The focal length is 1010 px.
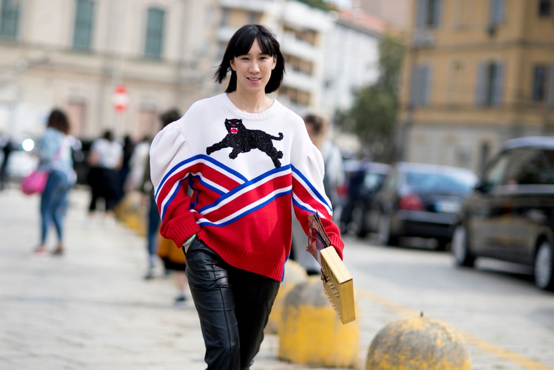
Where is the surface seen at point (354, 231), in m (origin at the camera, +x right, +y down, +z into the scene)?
(1.79, 1.07, 23.36)

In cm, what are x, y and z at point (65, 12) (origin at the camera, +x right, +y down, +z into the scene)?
(-1080, -877, 5125)

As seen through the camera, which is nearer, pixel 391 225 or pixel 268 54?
pixel 268 54

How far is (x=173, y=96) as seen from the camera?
53.9m

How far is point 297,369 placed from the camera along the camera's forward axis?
6500 millimetres

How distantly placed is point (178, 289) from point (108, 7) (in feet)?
146

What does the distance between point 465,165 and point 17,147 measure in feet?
84.8

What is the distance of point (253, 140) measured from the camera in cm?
433

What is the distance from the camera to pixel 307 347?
664 cm

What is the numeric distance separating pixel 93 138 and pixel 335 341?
3516cm

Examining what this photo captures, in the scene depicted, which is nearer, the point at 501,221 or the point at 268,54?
the point at 268,54

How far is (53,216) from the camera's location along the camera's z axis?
1284 cm

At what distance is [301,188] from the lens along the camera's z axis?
14.4 ft

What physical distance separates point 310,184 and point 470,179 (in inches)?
633

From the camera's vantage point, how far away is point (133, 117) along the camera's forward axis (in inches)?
2088

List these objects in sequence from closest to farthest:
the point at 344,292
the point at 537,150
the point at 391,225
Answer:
1. the point at 344,292
2. the point at 537,150
3. the point at 391,225

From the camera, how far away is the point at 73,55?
168ft

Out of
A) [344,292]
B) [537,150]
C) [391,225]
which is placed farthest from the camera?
[391,225]

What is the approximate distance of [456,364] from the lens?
5531mm

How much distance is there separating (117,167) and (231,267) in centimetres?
1648

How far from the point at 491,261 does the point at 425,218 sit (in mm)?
1541

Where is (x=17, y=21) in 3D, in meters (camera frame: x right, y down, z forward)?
(-12.82, -8.06, 49.59)
